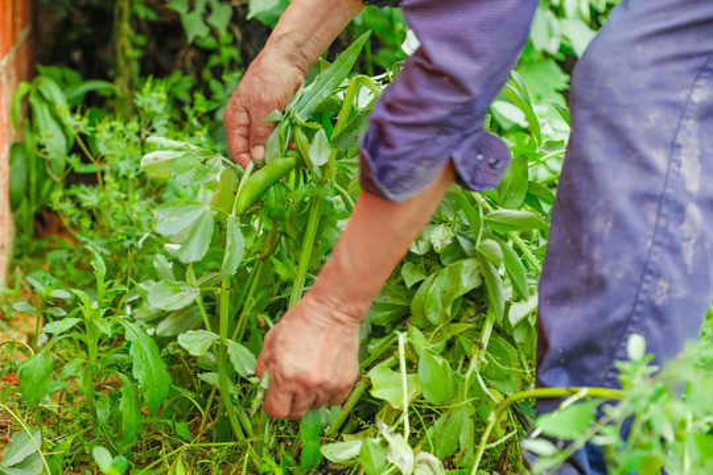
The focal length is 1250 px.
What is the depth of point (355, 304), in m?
1.096
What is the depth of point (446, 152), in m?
1.034
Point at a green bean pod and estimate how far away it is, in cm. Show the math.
Pixel: (263, 182)
Edge pixels: (235, 207), (291, 157)
Size in the image = √((291 - 235)² + (207 - 157)²) = 75 px
Real size ≈ 7.2 cm
Depth = focal length · real size / size in the image = 1250 · 7.2 / 75 = 120.0 cm
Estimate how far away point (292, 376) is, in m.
1.104
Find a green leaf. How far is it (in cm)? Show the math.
Pixel: (147, 366)
Edge pixels: (134, 323), (160, 404)
Size in the image = √((160 - 134)² + (404 - 323)²) = 85 px
Real size ≈ 8.3 cm
Depth = focal length · real size / size in the image = 1250 · 8.3 / 85 = 122.1 cm
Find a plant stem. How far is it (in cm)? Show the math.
Pixel: (222, 364)
Edge pixels: (223, 280), (238, 440)
Size in the image = √((238 - 223)² + (440 - 280)²) = 161 px
Real size ≈ 16.0 cm
Depth = focal length · real size / size in the image = 1250 · 16.0 / 161 = 124.2 cm
